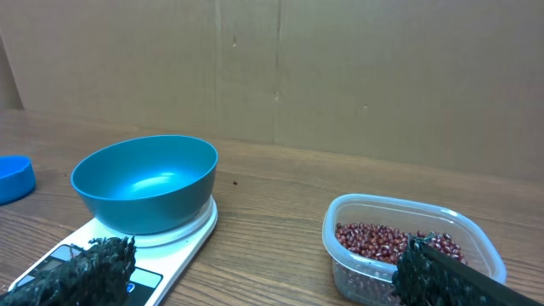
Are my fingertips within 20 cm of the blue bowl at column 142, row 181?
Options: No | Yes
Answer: No
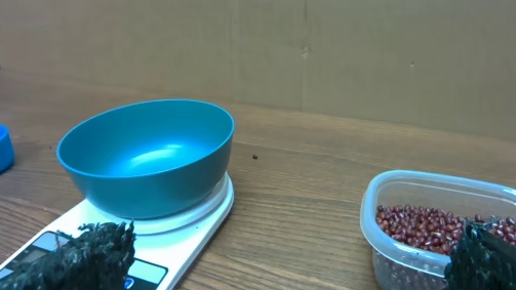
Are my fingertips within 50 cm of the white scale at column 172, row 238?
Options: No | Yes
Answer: Yes
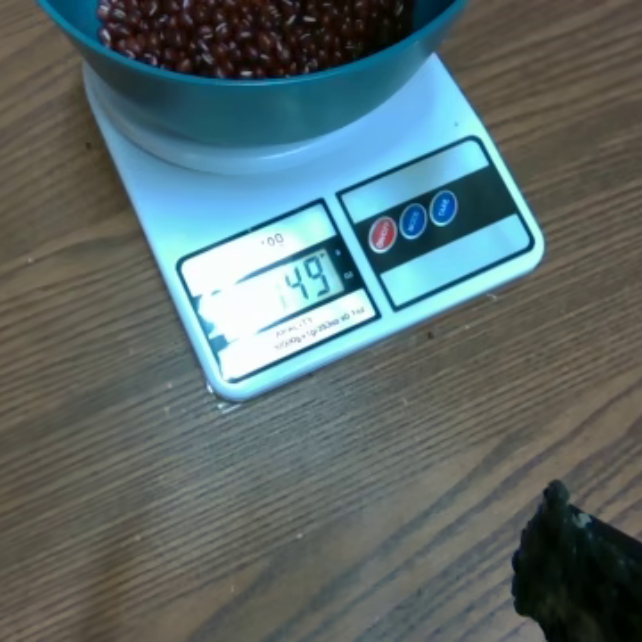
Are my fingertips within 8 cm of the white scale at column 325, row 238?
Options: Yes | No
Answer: No
